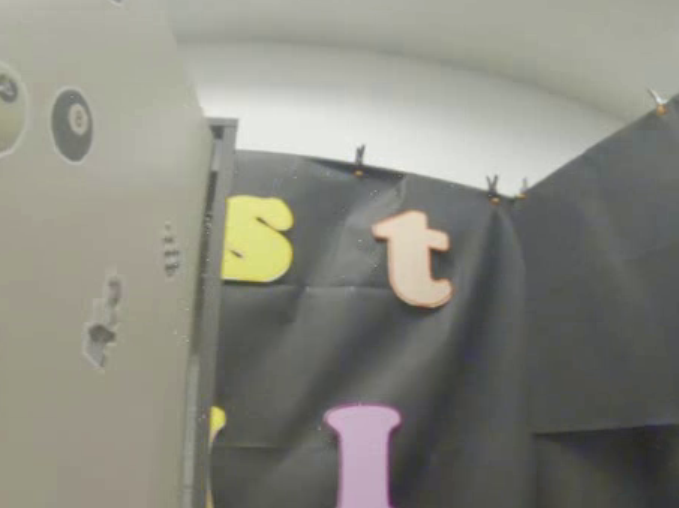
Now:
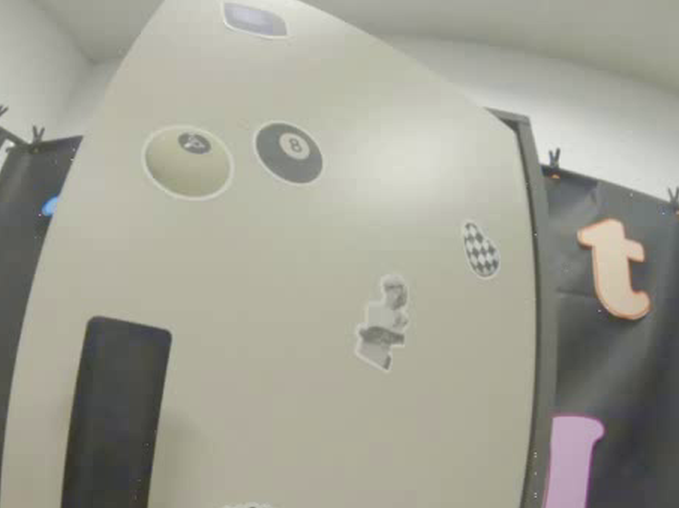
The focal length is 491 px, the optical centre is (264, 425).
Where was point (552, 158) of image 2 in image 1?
[357, 154]
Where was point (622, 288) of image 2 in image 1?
[421, 278]
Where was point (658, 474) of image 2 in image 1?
[471, 457]
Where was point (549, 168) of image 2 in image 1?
[352, 165]
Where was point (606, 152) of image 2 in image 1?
[421, 145]
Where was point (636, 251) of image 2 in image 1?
[439, 240]
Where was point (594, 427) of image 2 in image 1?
[389, 416]
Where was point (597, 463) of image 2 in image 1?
[396, 451]
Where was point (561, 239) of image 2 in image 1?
[354, 233]
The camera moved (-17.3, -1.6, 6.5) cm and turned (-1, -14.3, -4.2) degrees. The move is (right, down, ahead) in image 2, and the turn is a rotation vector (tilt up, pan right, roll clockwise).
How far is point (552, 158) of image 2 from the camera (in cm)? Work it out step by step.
Same point in image 1: (357, 154)
Lens distortion: too large to triangulate
Estimated depth ~ 91.6 cm
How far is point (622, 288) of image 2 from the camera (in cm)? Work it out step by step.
Same point in image 1: (421, 278)
Lens distortion: too large to triangulate
Estimated depth ~ 85.2 cm
